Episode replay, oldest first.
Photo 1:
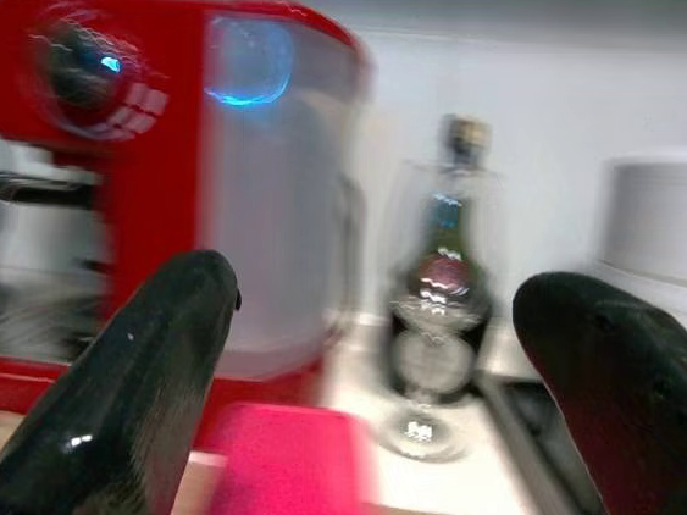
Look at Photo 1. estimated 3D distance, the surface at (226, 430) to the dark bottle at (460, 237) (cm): 24.9
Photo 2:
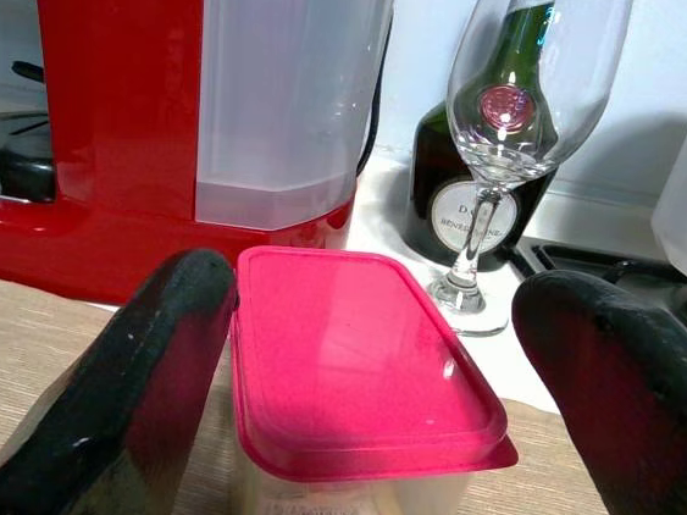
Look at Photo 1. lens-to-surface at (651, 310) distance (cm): 7.4
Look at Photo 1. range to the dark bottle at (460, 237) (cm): 39.1
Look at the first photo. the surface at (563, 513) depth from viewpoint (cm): 26.9
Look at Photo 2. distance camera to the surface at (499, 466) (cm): 10.4
